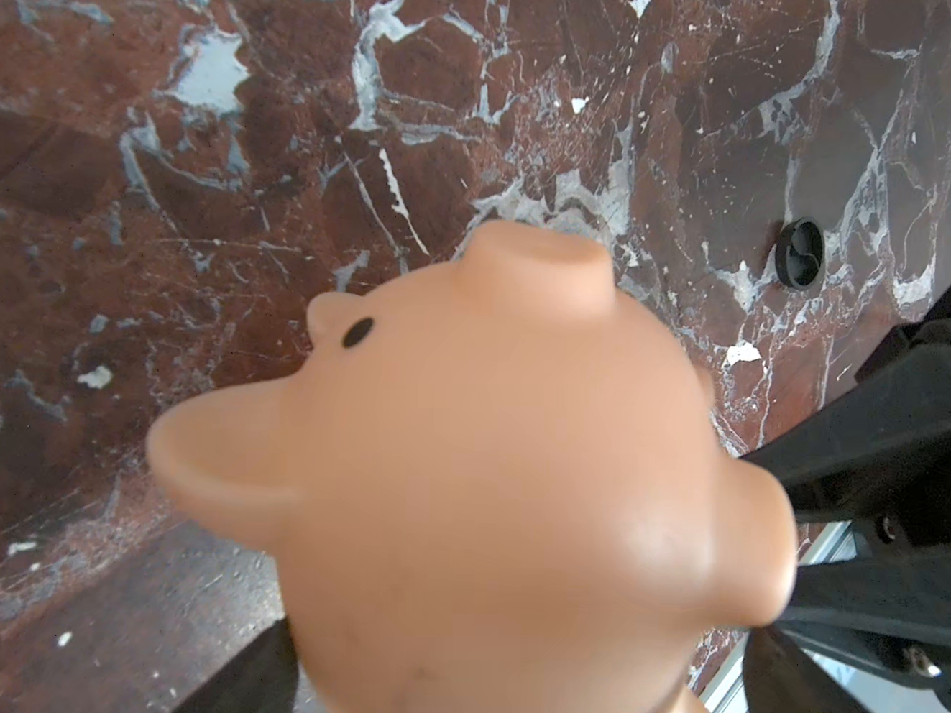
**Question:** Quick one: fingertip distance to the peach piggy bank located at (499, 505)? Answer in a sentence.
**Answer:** Right now, the peach piggy bank located at (499, 505) is 3.9 centimetres from the gripper tips.

